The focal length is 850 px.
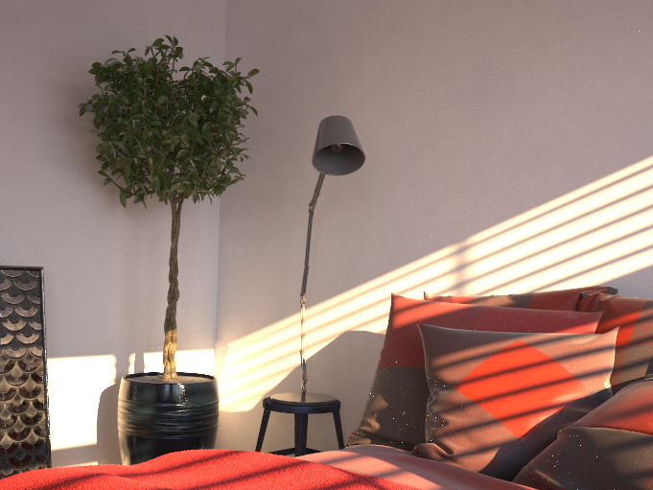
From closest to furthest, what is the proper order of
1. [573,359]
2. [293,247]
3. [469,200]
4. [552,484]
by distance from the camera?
[552,484] → [573,359] → [469,200] → [293,247]

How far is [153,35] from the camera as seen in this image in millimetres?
4165

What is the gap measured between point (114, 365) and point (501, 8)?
233 centimetres

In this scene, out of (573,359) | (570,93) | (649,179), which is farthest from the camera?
(570,93)

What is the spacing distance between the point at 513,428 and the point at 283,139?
227 cm

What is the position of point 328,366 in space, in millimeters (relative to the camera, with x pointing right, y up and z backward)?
(9, -563, -3898)

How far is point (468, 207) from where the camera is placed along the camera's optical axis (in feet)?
11.2

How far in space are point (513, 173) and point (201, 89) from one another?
138 centimetres

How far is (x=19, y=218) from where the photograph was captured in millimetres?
3661

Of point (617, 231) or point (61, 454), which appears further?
point (61, 454)

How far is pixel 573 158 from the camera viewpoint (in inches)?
123

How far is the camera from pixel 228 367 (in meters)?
4.36

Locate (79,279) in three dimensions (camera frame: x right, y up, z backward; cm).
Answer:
(-111, -16, -386)

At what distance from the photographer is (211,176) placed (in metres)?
3.74

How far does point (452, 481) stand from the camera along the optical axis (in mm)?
2079

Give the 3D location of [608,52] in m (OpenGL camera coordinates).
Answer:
(1.01, 0.69, -3.06)

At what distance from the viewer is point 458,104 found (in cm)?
349

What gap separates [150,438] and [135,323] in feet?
2.29

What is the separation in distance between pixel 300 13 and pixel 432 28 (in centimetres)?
80

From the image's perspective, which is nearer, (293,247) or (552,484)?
(552,484)

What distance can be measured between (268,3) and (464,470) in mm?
2854

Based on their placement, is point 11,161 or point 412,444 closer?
point 412,444

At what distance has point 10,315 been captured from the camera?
3.43m
